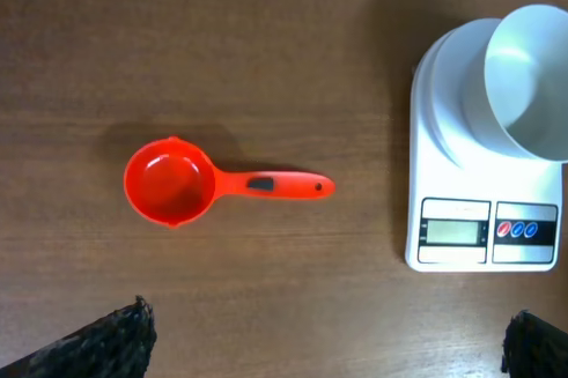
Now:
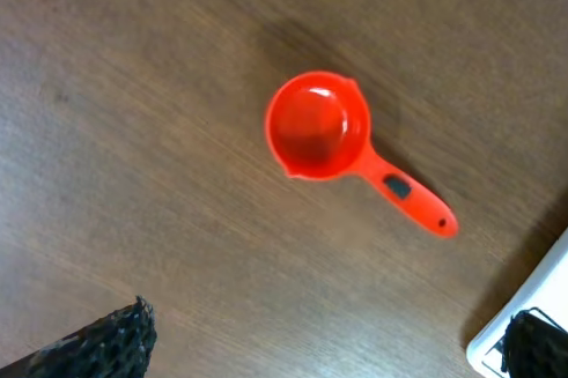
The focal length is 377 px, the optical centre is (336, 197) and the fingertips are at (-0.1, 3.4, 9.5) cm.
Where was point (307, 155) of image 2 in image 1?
[182, 205]
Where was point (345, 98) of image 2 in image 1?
[179, 151]
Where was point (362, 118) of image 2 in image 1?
[199, 156]
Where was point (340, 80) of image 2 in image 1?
[163, 142]
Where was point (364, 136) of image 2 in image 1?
[210, 166]
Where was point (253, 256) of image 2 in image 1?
[198, 301]
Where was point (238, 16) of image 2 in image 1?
[71, 148]
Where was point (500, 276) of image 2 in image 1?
[391, 195]
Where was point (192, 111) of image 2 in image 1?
[82, 232]
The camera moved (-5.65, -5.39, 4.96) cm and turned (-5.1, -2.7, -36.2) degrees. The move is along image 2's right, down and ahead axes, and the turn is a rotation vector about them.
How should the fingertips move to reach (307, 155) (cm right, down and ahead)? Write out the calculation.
Same point in image 1: (182, 205)
Lens distortion: small
Corrected for the turn = (182, 205) rotated by (5.1, 2.7, 36.2) degrees = (234, 87)
Shift in x = 234 - 307 = -73 px
Pixels from centre = 234 - 336 = -102 px
Depth = (focal length × move right - pixels from centre × move ahead) / shift = (377 × (-5.65) - (-102) × 4.96) / (-73) = (-2130.05 - (-505.92)) / (-73) = -1624.13 / (-73) = 22.2 cm
Right of the camera = (x - centre x) × depth / focal length = (307 - 336) × 22.2 / 377 = -1.7 cm
Down from the camera = (y - centre y) × depth / focal length = (155 - 197) × 22.2 / 377 = -2.5 cm
Offset = (right, down, depth) - fingertips = (-1.7, -2.5, 22.2) - (-0.1, 3.4, 9.5) = (-1.6, -5.9, 12.7) cm
Between the fingers? no
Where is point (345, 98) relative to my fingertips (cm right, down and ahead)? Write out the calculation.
Same point in image 1: (179, 151)
Lens distortion: small
Corrected for the turn = (179, 151) rotated by (5.1, 2.7, 36.2) degrees = (263, 40)
Shift in x = 263 - 345 = -82 px
Pixels from centre = 263 - 336 = -73 px
Depth = (focal length × move right - pixels from centre × move ahead) / shift = (377 × (-5.65) - (-73) × 4.96) / (-82) = (-2130.05 - (-362.08)) / (-82) = -1767.97 / (-82) = 21.6 cm
Right of the camera = (x - centre x) × depth / focal length = (345 - 336) × 21.6 / 377 = 0.5 cm
Down from the camera = (y - centre y) × depth / focal length = (98 - 197) × 21.6 / 377 = -5.7 cm
Offset = (right, down, depth) - fingertips = (0.5, -5.7, 21.6) - (-0.1, 3.4, 9.5) = (0.6, -9.1, 12.1) cm
Between the fingers? no
